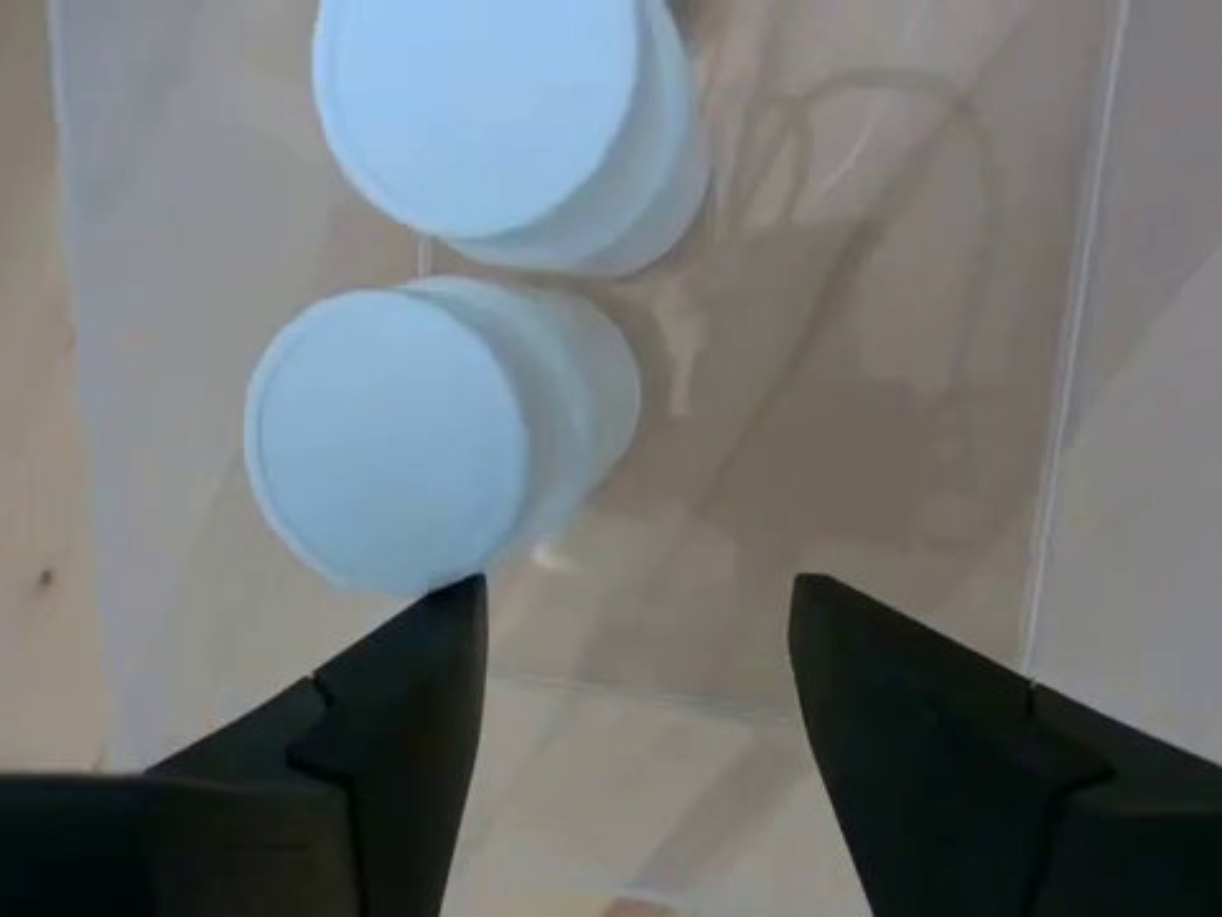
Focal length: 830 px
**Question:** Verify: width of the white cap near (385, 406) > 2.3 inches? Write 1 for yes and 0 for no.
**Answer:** 0

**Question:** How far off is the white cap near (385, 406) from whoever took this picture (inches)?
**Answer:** 3.8 inches

